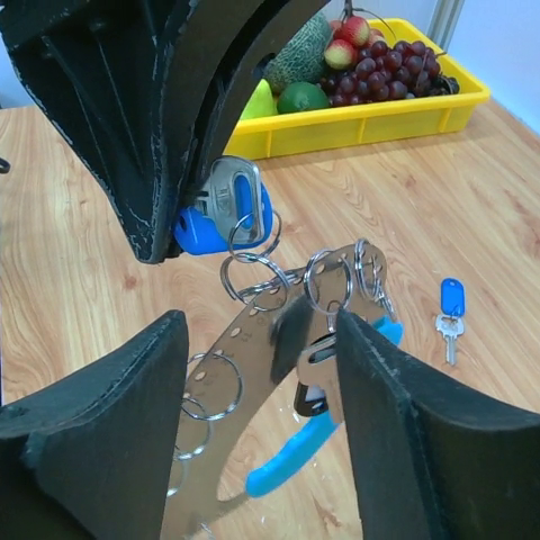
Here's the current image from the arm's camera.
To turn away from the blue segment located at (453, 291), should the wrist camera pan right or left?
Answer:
Left
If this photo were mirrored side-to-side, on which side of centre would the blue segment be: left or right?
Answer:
Left
